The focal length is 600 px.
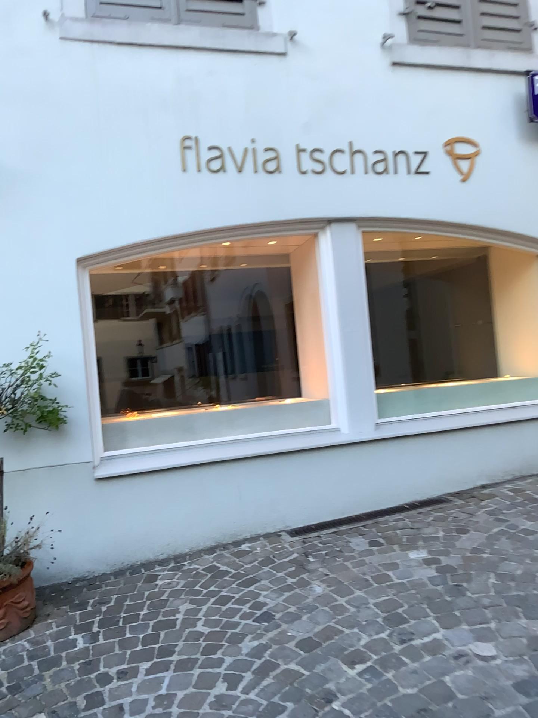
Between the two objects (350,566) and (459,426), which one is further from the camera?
(459,426)

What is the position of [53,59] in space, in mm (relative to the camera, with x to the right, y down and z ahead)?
(-1179, -1605, 3283)

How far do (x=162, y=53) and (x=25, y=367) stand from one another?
6.45 ft

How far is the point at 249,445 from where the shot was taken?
11.6 ft

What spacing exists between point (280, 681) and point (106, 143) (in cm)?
280

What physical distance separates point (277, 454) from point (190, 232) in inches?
54.7

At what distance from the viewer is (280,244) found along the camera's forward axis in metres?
3.89

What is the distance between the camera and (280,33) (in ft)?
12.1

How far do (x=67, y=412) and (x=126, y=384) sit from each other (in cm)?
41

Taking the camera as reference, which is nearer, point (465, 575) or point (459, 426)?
point (465, 575)

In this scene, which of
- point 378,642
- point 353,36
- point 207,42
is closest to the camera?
point 378,642

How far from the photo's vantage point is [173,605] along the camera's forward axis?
9.10 ft

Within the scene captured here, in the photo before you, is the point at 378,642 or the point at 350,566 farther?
the point at 350,566

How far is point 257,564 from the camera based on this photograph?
3154 millimetres

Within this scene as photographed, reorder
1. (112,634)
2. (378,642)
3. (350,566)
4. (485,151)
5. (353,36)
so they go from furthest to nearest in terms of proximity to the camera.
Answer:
(485,151), (353,36), (350,566), (112,634), (378,642)

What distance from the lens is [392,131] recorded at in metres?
3.90

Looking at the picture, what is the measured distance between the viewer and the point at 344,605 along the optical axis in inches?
101

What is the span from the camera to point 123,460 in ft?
10.9

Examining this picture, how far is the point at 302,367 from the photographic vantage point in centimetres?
410

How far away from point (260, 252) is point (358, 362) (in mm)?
974

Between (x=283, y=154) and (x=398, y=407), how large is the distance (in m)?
1.79

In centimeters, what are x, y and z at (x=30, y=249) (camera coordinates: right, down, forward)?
(-127, -54, 320)

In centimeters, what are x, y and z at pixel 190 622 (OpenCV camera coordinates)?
(-34, 118, 260)
